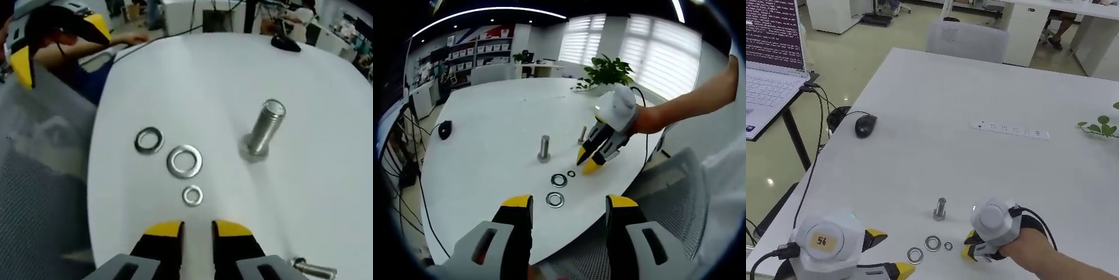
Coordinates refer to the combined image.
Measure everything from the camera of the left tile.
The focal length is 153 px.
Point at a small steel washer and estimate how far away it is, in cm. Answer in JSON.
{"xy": [191, 195], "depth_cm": 13.8}
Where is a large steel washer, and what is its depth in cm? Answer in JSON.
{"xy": [185, 161], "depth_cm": 15.5}
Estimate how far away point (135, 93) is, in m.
0.214
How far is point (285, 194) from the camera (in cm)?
13.0
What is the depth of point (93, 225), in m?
0.125
